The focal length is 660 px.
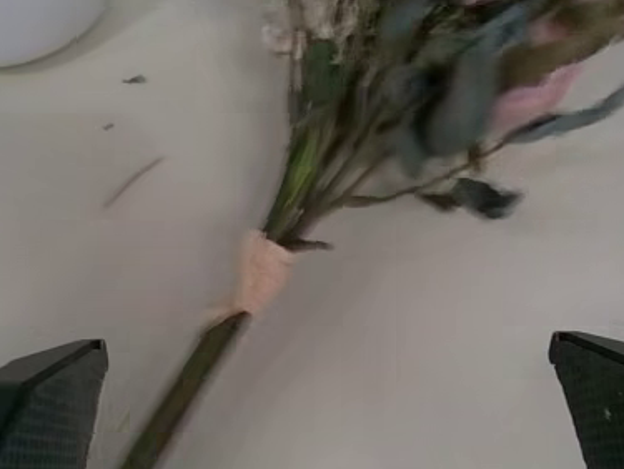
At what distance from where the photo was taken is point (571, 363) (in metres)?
0.099

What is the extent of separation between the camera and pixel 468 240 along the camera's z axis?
0.204 meters

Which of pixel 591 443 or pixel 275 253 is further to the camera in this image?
pixel 275 253

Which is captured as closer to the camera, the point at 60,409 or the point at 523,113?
the point at 60,409

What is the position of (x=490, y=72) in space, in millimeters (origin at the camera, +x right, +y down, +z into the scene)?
(46, -41, 175)

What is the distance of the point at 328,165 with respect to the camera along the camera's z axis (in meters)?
0.191

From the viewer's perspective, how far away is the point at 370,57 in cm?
18.1

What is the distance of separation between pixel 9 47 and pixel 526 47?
6.59 inches

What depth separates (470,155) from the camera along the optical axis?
0.204 meters

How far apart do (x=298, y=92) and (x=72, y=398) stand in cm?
12.5

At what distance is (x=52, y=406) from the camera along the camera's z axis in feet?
0.254

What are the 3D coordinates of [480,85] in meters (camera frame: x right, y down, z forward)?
(0.044, -0.038, 0.177)

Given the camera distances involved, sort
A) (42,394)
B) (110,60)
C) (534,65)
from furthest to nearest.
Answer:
1. (110,60)
2. (534,65)
3. (42,394)

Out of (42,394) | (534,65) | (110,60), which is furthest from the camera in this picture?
(110,60)

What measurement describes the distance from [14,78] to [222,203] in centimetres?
9.5

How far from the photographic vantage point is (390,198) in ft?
0.679

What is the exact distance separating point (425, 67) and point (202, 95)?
0.290 feet

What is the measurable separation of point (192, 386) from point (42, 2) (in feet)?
0.482

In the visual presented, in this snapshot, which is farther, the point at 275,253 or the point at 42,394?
the point at 275,253

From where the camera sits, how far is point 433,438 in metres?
0.170

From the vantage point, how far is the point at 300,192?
0.614 ft

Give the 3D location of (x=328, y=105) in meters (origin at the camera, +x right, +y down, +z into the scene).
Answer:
(0.004, -0.035, 0.187)

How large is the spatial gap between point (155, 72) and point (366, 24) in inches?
3.72
